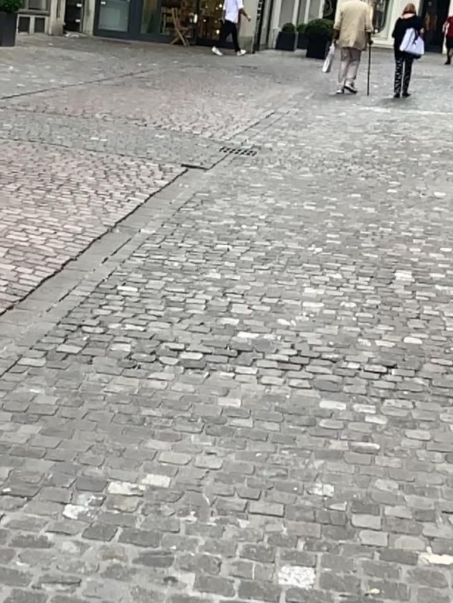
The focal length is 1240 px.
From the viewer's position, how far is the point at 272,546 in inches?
124

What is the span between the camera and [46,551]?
2.98 metres

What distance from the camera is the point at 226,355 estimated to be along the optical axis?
4.80 metres

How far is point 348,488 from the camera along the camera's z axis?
360 cm

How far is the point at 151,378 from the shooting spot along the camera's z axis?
4464 mm

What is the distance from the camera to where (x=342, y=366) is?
476 cm
